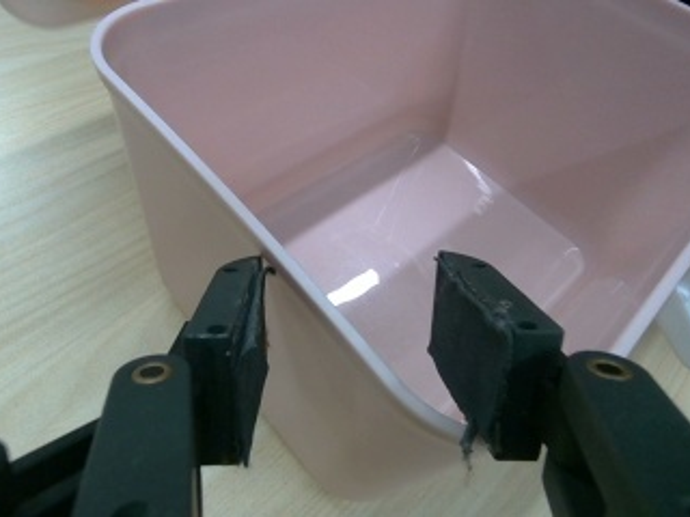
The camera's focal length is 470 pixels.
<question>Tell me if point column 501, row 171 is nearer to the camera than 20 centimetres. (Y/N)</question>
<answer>N.</answer>
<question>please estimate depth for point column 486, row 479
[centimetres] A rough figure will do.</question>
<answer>About 20 centimetres.</answer>
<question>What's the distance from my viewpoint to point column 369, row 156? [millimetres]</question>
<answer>About 293 millimetres.</answer>
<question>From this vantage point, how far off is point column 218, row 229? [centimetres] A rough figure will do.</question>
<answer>About 11 centimetres.</answer>
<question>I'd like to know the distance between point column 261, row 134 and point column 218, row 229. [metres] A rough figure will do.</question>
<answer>About 0.12 metres.</answer>
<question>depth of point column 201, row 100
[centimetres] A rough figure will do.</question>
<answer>About 18 centimetres.</answer>
